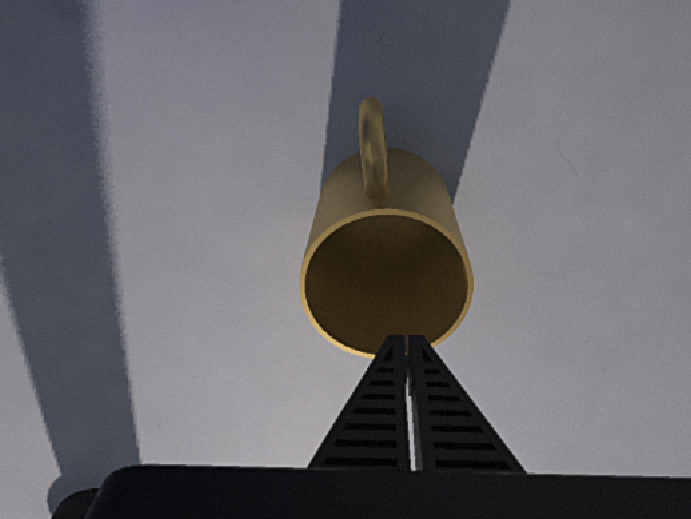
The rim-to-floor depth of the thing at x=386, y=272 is 3.0 inches.
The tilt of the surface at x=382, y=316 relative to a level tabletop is 90 deg.
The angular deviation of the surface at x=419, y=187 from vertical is 0 deg.
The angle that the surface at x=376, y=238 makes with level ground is 0 deg.
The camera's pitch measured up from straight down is 28 deg.
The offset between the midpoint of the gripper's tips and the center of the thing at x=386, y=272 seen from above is 1.0 inches.
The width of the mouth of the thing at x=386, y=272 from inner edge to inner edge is 2.6 inches.
